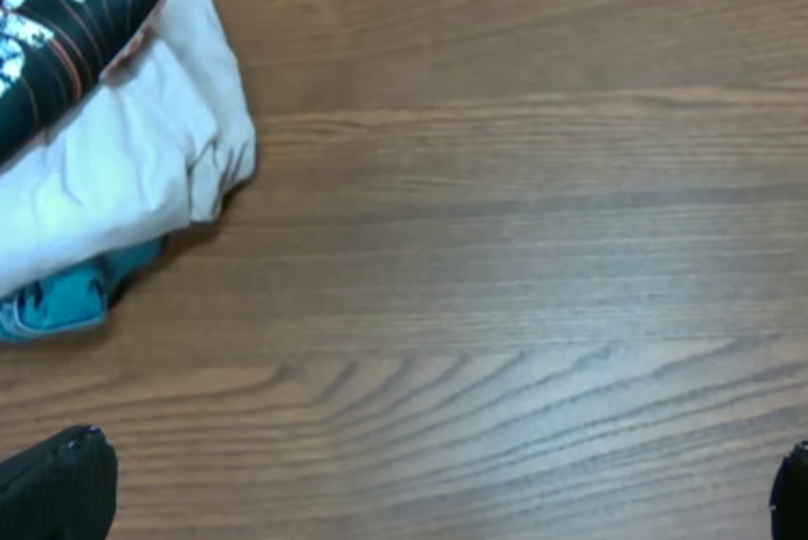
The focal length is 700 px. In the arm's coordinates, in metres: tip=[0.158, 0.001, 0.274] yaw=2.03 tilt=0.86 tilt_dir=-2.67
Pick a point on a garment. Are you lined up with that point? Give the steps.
Garment: pixel (125, 175)
Spot straight below the gripper: (456, 502)
Error right in the image ~ -0.168 m
Error up in the image ~ 0.151 m
Image right, in the arm's axes = (cos(yaw), sin(yaw)) = (cos(2.03), sin(2.03)) = (-0.443, 0.896)
Image up, in the arm's axes = (-sin(yaw), cos(yaw)) = (-0.896, -0.443)
Move = error right * image right + error up * image up = -0.168 * (-0.443, 0.896) + 0.151 * (-0.896, -0.443) = (-0.061, -0.217) m
New position = tip + move = (0.158, 0.001) + (-0.061, -0.217) = (0.097, -0.216) m
Distance to move = sqrt((-0.061)**2 + (-0.217)**2) = 0.225 m
Lined up (within 0.02 m)? 0.225 >= 0.02, so no
